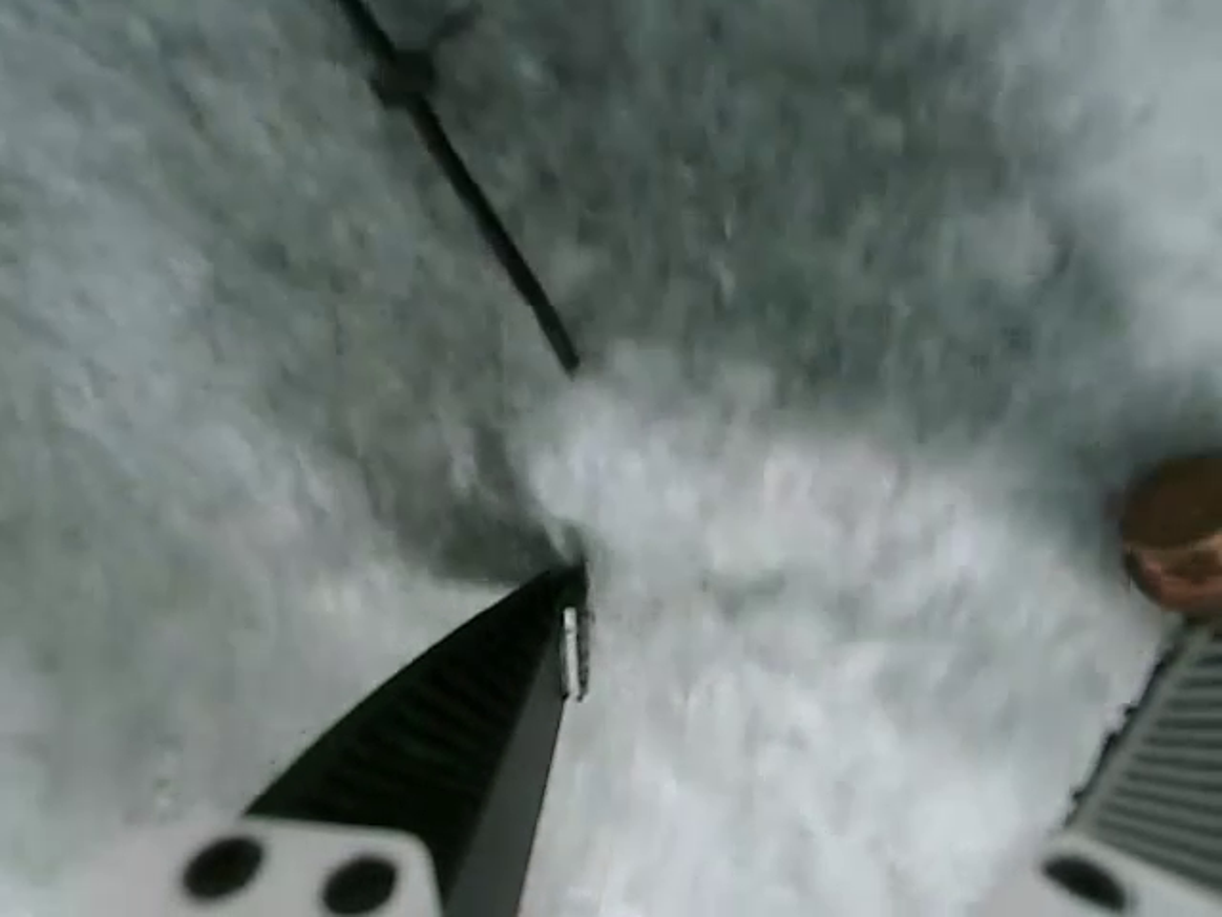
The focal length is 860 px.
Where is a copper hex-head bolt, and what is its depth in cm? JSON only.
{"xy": [1173, 507], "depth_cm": 11.4}
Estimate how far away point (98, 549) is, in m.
0.131
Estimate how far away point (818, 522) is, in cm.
12.3
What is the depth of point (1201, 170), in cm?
10.0
